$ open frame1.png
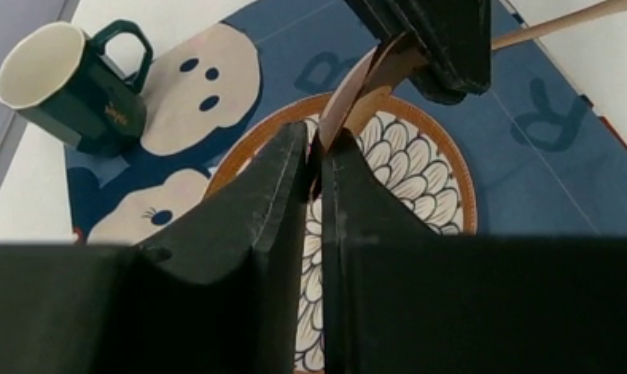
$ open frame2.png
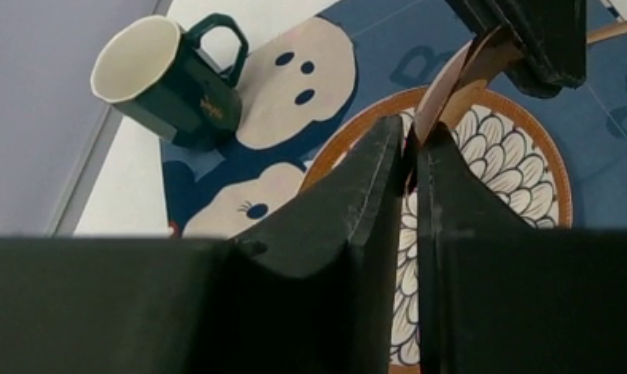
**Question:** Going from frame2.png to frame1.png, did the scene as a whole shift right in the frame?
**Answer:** No

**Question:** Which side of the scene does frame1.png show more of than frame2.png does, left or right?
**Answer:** Right

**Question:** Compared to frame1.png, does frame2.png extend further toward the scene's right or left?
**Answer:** Left

